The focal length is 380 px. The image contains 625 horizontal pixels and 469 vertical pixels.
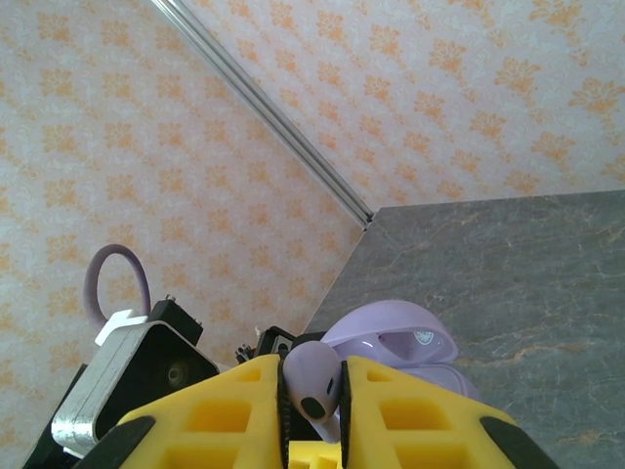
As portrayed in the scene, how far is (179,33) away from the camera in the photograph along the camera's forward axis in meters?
0.763

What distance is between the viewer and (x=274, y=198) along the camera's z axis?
0.880 meters

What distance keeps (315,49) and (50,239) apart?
0.558 m

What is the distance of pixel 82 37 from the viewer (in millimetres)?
672

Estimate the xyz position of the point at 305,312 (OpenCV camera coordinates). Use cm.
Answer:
(-2.7, 19.6, 92.5)

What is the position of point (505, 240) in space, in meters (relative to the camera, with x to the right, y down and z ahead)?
(0.307, 0.015, 0.616)

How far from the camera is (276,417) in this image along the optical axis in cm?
6.7

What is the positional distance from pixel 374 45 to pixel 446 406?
0.602m

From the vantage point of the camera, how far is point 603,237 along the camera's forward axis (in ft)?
1.661

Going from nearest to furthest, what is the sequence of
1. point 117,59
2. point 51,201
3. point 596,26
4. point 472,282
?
point 596,26 → point 472,282 → point 51,201 → point 117,59

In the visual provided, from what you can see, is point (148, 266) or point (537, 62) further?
point (148, 266)

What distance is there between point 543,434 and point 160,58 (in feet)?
2.802

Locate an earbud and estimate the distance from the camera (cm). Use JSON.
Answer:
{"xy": [315, 386], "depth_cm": 8.1}

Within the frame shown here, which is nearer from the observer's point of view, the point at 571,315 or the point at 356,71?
the point at 571,315

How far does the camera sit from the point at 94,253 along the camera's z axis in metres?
0.681

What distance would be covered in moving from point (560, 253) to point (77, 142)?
80.0 centimetres

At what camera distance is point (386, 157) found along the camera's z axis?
2.567 feet

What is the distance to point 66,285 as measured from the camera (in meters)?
0.658
